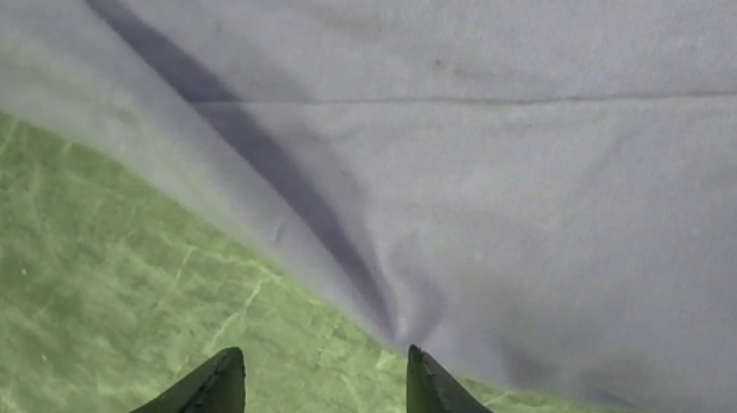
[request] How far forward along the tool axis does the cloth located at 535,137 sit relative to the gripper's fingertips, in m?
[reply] ~0.065 m
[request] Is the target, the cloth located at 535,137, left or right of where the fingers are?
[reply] Right
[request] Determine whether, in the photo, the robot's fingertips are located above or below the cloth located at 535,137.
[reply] Below
